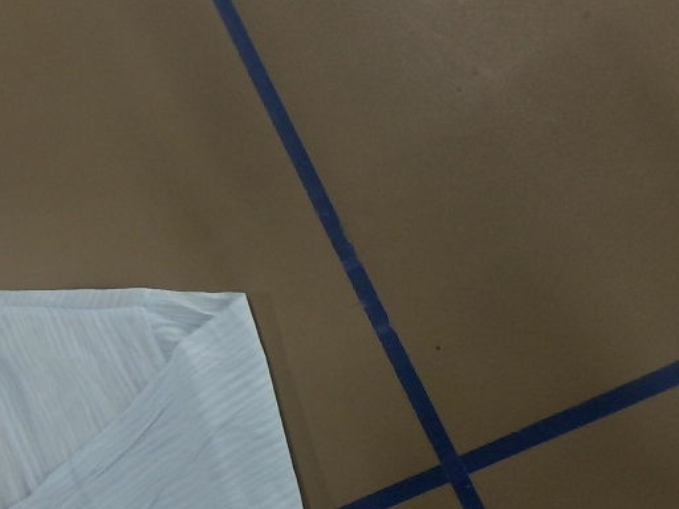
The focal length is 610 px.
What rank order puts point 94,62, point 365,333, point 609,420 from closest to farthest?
point 609,420 → point 365,333 → point 94,62

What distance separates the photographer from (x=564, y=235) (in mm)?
293

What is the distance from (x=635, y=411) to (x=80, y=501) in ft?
1.05

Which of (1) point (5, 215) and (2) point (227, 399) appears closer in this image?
(2) point (227, 399)

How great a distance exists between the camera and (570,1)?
295mm

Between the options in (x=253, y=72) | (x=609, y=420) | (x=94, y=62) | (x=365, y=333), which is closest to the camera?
(x=609, y=420)

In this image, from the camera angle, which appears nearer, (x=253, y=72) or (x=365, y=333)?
(x=365, y=333)

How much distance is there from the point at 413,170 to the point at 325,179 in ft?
0.16

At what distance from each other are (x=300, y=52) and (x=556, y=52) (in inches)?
5.25

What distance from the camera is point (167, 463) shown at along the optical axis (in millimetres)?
354

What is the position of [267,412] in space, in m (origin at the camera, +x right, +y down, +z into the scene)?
(-0.039, 0.085, 0.327)

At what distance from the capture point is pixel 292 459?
1.090ft

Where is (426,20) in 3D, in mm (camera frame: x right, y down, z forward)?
(45, -120, 318)

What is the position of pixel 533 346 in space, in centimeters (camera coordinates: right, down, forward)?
(9.4, 4.5, 29.6)

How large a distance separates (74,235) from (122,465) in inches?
5.69

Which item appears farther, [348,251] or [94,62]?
[94,62]

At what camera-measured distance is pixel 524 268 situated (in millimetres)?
298

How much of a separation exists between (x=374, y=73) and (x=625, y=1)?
0.12 m

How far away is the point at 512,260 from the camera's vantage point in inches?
11.81

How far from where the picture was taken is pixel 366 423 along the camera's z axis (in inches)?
12.63

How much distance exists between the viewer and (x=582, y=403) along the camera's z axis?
0.29 metres

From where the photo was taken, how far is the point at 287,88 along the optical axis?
34.1cm
